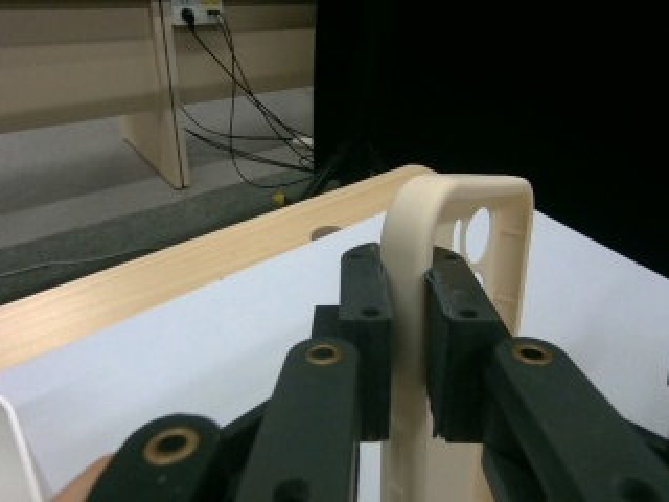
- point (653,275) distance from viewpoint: 49 centimetres
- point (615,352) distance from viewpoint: 40 centimetres
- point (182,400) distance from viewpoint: 33 centimetres
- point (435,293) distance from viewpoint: 9 centimetres
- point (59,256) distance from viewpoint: 148 centimetres
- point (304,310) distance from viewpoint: 42 centimetres
